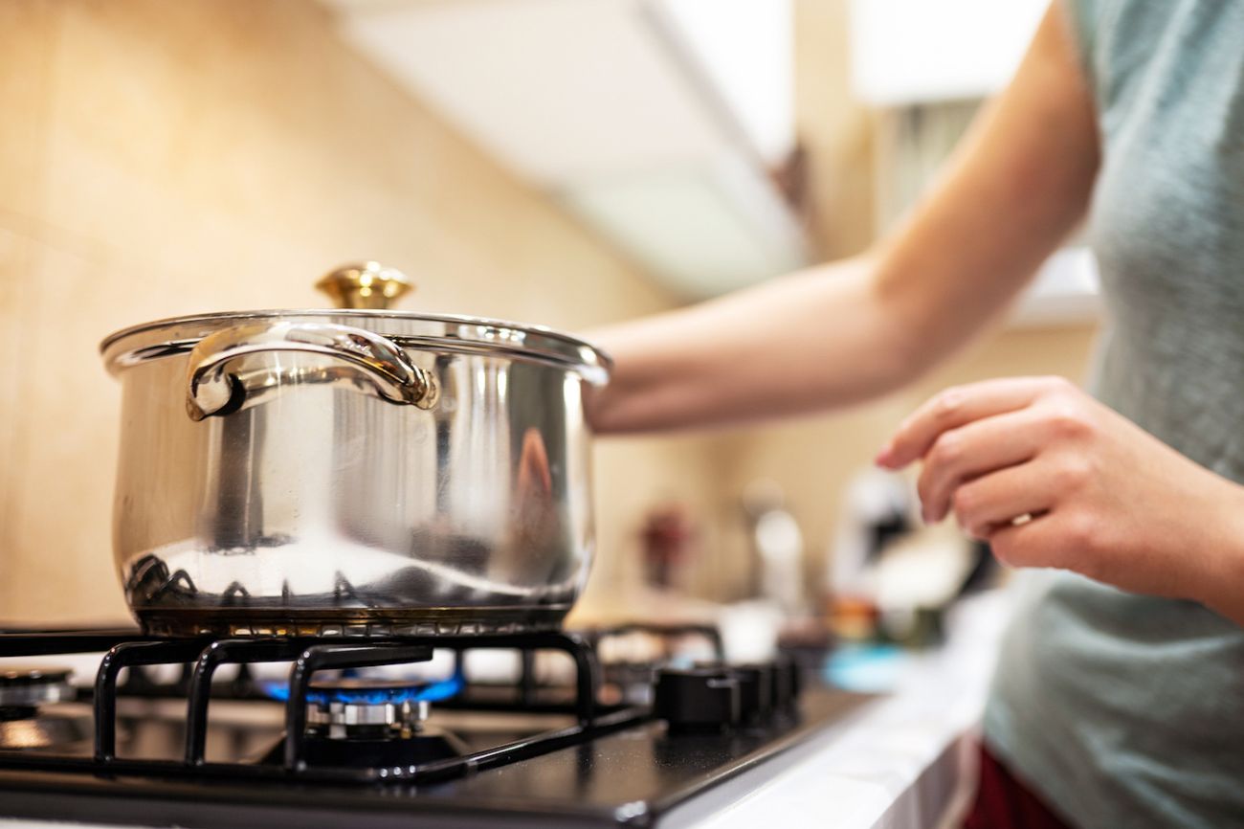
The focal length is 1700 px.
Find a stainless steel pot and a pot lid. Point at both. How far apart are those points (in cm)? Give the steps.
Stainless steel pot: at (351, 468), depth ≈ 68.6 cm
Pot lid: at (372, 318), depth ≈ 68.8 cm
Difference in the image plane ≈ 6.1 cm
Depth difference = 68.8 − 68.6 = 0.2 cm
Distance = √(difference in the image plane² + depth difference²) = √(6.1² + 0.2²) = 6.1 cm
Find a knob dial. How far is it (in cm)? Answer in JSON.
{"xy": [698, 699], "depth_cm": 79.0}
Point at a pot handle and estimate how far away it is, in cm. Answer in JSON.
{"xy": [299, 339], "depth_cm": 65.7}
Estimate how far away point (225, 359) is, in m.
0.664
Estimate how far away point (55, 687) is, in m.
0.780
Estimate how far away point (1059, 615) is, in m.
0.989
